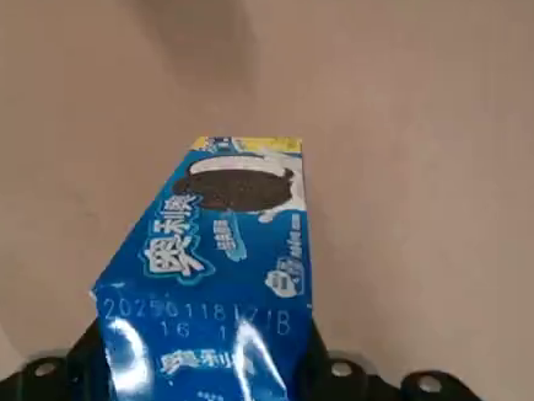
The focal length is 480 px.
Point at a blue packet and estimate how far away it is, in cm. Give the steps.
Location: (204, 290)
Opposite edges: (93, 295), (311, 295)
Apparent size = 311 - 93 = 218 px
Physical size ≈ 5.4 cm
Depth = focal length * physical size / apparent size = 480 * 5.4 / 218 = 11.9 cm
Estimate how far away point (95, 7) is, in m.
0.413
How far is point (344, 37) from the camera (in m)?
0.395
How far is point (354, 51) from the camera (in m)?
0.398
